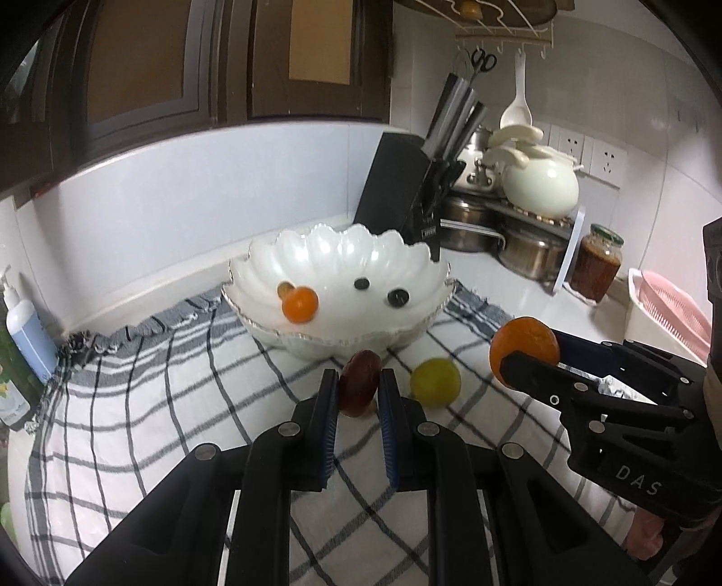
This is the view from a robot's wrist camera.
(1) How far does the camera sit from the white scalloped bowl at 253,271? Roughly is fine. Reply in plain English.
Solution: 37 centimetres, roughly.
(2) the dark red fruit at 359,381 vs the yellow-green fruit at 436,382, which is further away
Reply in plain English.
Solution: The yellow-green fruit is further.
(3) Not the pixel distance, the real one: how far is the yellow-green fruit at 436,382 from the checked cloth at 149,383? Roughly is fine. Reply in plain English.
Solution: It's about 31 centimetres.
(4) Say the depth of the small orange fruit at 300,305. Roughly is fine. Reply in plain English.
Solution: Roughly 32 centimetres from the viewpoint.
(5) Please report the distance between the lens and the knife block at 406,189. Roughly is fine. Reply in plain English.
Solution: About 40 centimetres.
